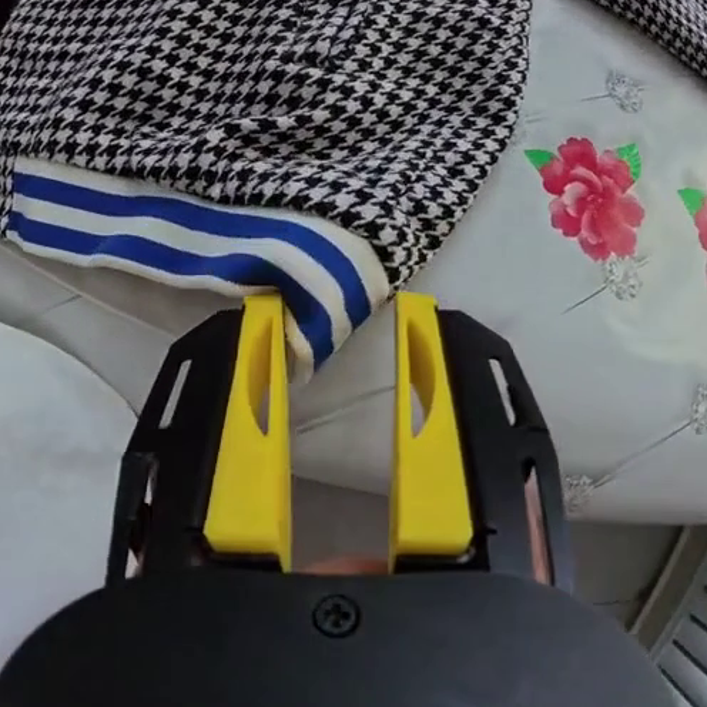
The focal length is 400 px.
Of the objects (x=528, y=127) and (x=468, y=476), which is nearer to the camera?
(x=468, y=476)

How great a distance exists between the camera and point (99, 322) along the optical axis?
19.3 cm

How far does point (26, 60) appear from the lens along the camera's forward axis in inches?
6.05

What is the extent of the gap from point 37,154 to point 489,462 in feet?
0.829

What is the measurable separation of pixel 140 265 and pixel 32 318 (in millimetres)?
94

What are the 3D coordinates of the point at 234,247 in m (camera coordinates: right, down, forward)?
(-0.050, -0.045, 0.161)

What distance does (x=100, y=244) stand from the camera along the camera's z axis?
174 millimetres

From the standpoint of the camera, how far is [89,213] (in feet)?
0.573

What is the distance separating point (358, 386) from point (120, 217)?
6.03 inches

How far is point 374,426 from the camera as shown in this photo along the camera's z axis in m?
0.216

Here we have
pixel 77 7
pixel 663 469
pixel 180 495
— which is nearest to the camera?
pixel 180 495

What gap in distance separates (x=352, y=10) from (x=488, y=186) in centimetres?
12.8

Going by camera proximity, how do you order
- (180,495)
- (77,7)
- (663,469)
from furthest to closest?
(663,469)
(77,7)
(180,495)

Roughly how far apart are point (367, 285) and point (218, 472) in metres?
0.109

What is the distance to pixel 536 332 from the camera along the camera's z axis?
0.727 feet

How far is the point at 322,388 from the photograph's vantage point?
0.690ft

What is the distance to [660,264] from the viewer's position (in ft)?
0.740

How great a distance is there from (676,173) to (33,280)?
0.443 metres

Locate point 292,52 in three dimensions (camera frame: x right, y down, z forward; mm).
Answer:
(-29, -153, 167)

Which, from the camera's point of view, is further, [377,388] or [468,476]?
[377,388]

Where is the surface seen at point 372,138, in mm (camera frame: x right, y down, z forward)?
(11, -108, 185)

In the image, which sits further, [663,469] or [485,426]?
[663,469]

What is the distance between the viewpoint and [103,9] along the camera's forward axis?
0.500ft
